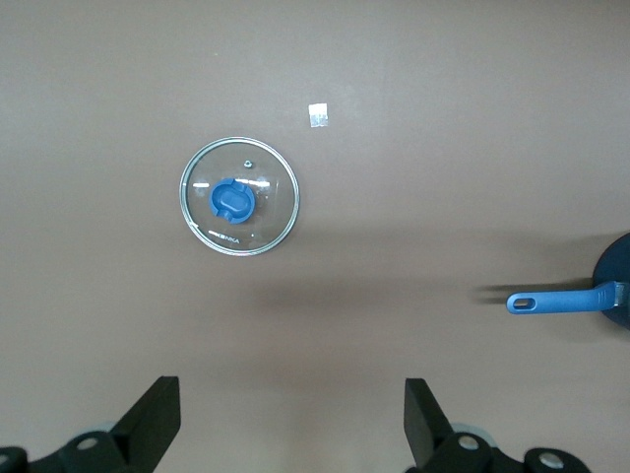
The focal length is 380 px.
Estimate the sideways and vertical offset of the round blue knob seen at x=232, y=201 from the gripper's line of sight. 10.2 cm left and 8.4 cm up
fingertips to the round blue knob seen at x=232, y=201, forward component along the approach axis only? 34.4 cm
